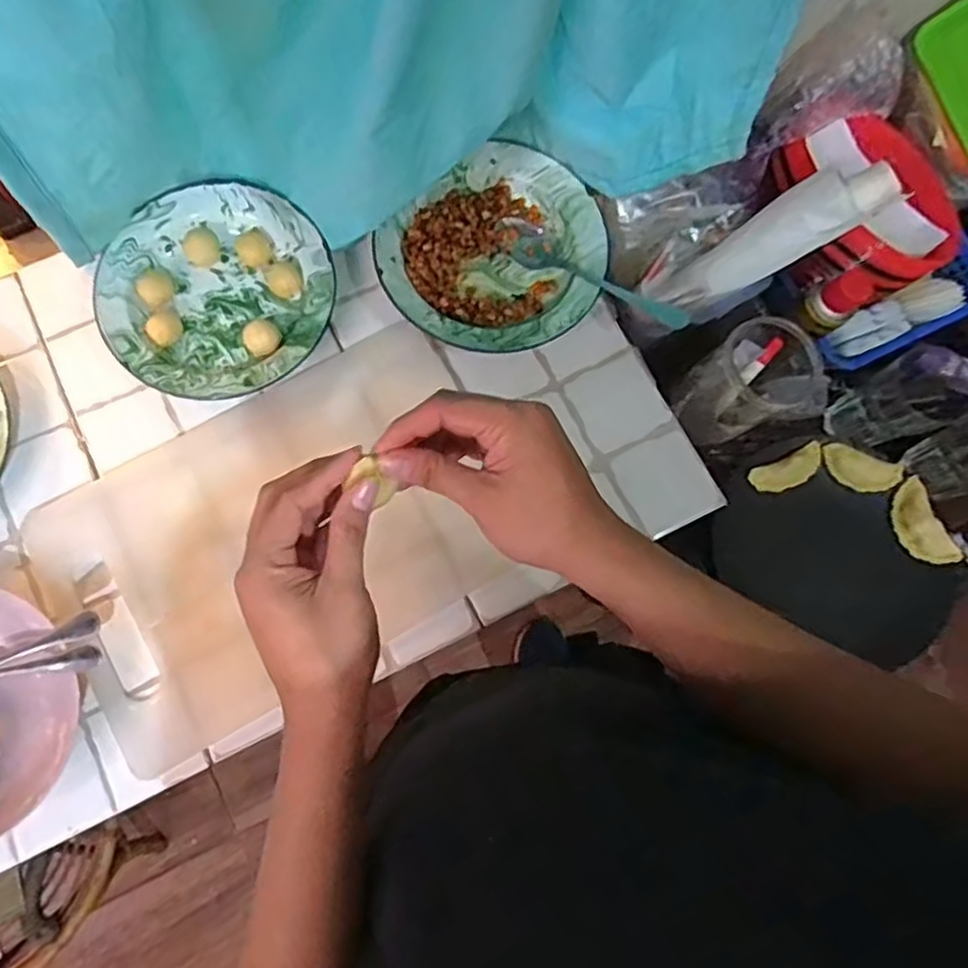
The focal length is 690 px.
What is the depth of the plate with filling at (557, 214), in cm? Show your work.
Opposite edges: (412, 323), (585, 186)
Physical size ≈ 20.8 cm
Size in the image = √((585 - 412)² + (323 - 186)²) = 221 px
Distance = focal length × physical size / size in the image = 690 × 20.8 / 221 = 64.9 cm
